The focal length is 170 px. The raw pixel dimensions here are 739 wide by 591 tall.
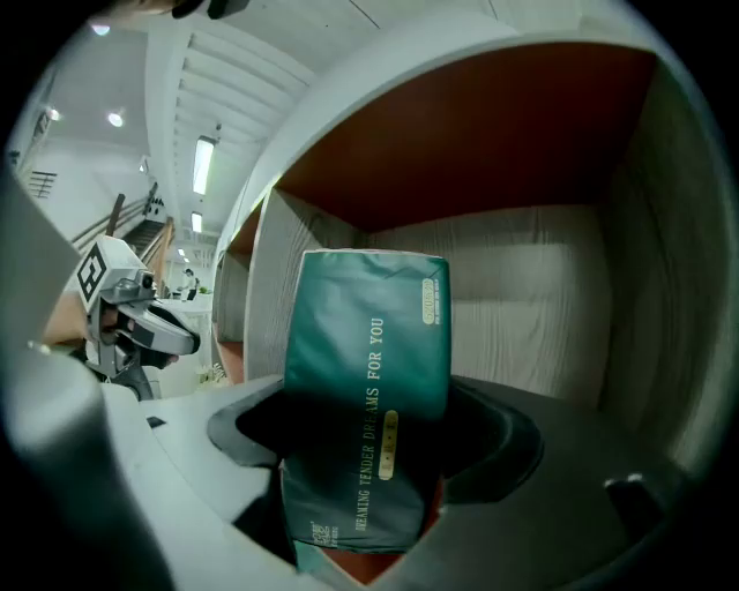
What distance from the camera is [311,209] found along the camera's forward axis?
0.542 ft

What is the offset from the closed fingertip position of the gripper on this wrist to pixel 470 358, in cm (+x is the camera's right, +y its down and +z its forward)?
(10.1, 0.8, 3.8)

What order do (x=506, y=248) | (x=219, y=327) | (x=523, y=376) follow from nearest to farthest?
(x=523, y=376) < (x=506, y=248) < (x=219, y=327)

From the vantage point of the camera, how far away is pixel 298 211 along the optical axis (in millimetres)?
155

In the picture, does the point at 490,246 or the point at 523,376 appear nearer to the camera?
the point at 523,376

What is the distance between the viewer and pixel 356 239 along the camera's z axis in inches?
8.58

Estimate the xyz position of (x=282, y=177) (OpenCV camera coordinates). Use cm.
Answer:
(-7.3, -9.7, 12.1)

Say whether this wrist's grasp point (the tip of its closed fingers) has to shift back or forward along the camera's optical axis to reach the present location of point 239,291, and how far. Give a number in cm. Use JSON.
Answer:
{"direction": "forward", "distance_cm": 24.7}

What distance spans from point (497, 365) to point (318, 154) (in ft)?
0.726

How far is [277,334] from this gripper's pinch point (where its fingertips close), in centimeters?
8.1

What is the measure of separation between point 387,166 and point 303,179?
7.1 cm

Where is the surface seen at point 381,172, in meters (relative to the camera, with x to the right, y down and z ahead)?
(0.009, -0.093, 0.119)

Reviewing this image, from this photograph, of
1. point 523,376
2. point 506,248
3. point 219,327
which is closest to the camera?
point 523,376

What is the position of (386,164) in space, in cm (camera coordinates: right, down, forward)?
(1.2, -9.4, 11.0)

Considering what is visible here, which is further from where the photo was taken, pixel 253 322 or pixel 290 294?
pixel 290 294

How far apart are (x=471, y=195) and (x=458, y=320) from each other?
0.115 m

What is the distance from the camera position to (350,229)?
0.687 ft

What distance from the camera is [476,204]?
0.140 metres

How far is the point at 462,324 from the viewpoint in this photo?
0.153 metres

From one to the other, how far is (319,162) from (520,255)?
18.3 cm

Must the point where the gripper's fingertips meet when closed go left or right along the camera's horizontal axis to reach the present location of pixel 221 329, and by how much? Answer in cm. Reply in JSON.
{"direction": "left", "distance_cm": 32.7}

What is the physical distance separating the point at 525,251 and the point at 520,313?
5.6cm

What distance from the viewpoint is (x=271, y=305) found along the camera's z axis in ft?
0.447

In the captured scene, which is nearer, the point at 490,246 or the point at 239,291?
the point at 490,246

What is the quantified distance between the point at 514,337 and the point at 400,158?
0.553 feet

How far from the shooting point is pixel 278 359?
13.7 centimetres

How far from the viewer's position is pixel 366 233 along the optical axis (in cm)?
23.1
